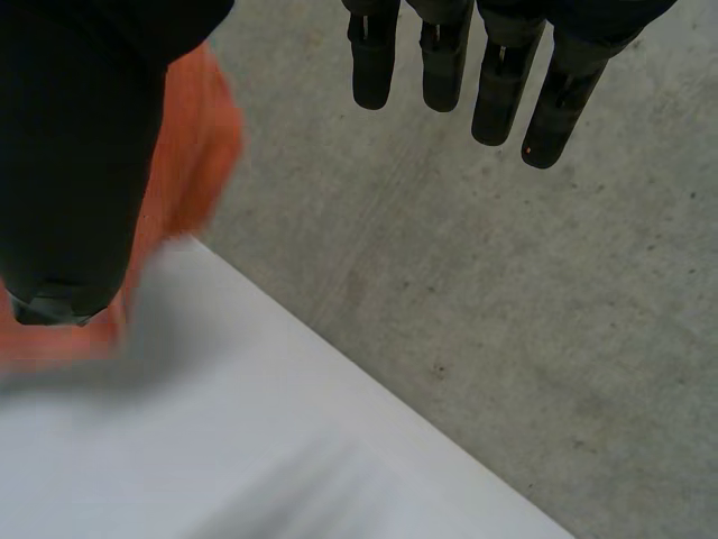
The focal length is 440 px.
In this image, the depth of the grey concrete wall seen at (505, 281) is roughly 0.618 m.
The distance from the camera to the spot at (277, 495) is 0.371 m.
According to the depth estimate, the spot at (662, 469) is 0.546 m from the camera.
